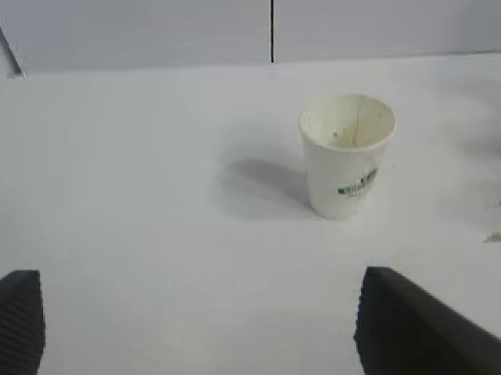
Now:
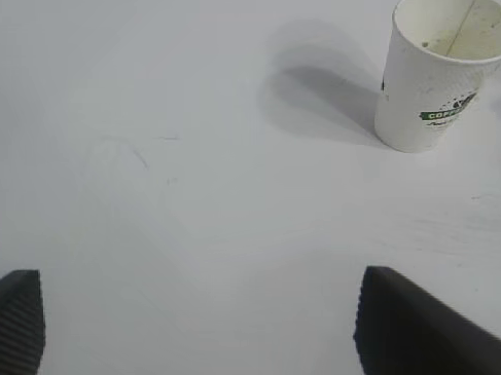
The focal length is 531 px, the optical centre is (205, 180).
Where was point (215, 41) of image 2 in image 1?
[172, 149]
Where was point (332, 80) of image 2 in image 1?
[272, 169]
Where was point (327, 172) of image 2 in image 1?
[274, 247]
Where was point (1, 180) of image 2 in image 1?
out of view
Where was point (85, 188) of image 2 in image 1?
[74, 290]
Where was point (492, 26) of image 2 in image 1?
[378, 116]
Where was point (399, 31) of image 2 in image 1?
[304, 132]
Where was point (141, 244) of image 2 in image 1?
[125, 330]
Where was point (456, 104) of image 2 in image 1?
[362, 180]
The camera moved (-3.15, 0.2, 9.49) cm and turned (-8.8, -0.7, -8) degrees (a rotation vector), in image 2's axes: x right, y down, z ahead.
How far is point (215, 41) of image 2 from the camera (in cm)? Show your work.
In image 1: (172, 149)
Lens distortion: small
With the camera's turn undone = (172, 149) rotated by (8.8, 0.7, 8) degrees = (188, 62)
Parallax in x = 188 - 215 = -27 px
Pixels from centre = 188 - 205 = -17 px
Depth = (focal length * move right - pixels from centre * move ahead) / parallax = (531 * (-3.15) - (-17) * 9.49) / (-27) = (-1672.65 - (-161.33)) / (-27) = -1511.32 / (-27) = 56.0 cm
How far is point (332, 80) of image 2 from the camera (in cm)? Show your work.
In image 1: (272, 169)
Lens distortion: small
With the camera's turn undone = (272, 169) rotated by (8.8, 0.7, 8) degrees = (286, 97)
Parallax in x = 286 - 332 = -46 px
Pixels from centre = 286 - 205 = 81 px
Depth = (focal length * move right - pixels from centre * move ahead) / parallax = (531 * (-3.15) - 81 * 9.49) / (-46) = (-1672.65 - 768.69) / (-46) = -2441.34 / (-46) = 53.1 cm
